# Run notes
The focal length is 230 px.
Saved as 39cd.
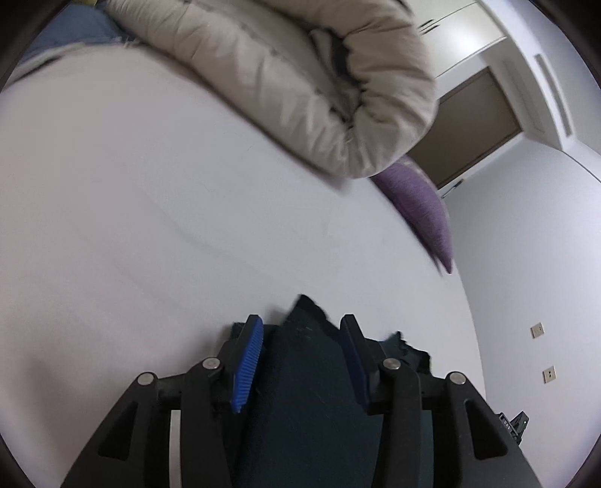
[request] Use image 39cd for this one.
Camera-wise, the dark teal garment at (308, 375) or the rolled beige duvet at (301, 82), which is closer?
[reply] The dark teal garment is the nearer one.
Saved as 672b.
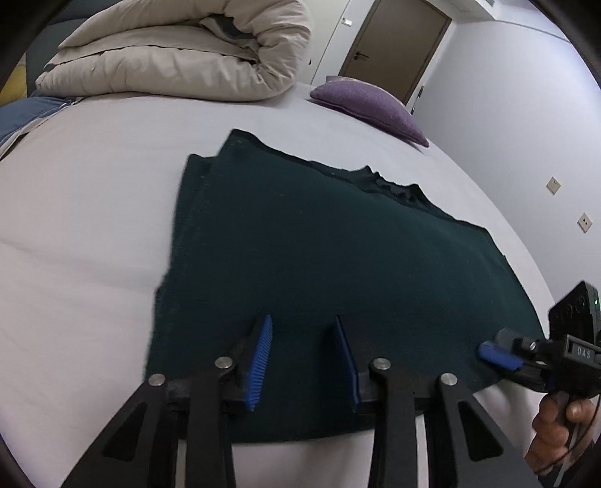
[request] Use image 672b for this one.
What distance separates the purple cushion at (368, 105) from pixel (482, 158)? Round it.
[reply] I'd say 140 cm.
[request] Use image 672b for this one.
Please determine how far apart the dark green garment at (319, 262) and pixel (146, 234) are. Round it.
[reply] I'd say 13 cm.
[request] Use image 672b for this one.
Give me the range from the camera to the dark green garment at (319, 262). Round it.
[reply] The camera is 15 cm from the dark green garment at (319, 262).
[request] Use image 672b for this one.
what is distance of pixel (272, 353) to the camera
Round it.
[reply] Somewhere near 11 cm.
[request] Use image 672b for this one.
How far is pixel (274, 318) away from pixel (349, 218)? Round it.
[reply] About 11 cm, straight-line.
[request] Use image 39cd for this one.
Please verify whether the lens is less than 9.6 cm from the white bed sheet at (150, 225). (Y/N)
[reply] N
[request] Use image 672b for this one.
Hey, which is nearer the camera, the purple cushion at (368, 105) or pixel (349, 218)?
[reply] pixel (349, 218)
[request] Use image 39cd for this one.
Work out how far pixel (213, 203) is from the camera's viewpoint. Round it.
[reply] The depth is 21 cm.
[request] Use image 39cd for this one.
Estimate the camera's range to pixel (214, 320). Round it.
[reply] Its depth is about 16 cm.
